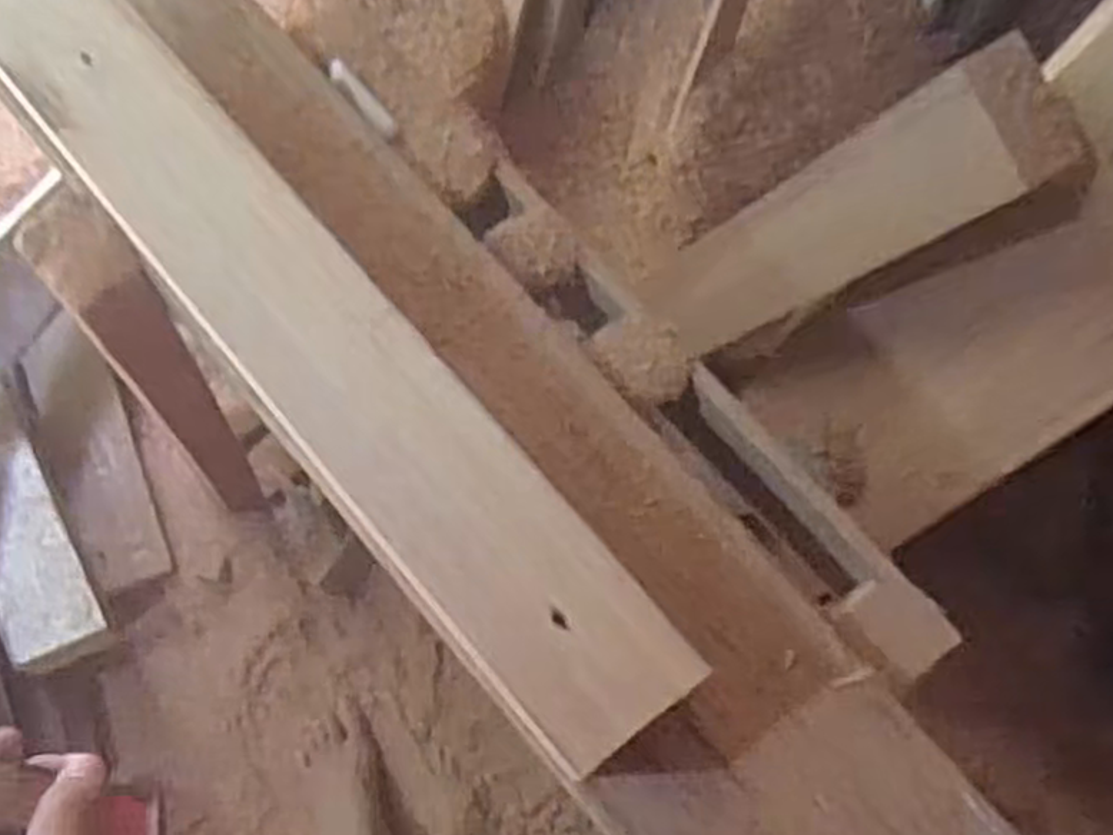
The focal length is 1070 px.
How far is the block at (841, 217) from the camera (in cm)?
88.1
